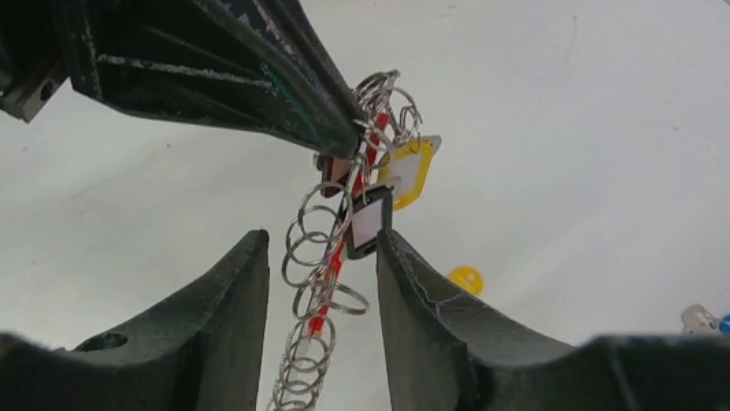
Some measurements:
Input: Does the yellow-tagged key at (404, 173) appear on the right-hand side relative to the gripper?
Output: yes
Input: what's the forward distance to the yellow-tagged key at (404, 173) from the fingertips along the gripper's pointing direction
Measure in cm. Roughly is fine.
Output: About 4 cm.
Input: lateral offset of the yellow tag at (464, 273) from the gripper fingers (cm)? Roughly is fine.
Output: 10 cm right, approximately.
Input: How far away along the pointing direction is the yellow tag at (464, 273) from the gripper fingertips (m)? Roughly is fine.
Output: 0.10 m in the pointing direction.
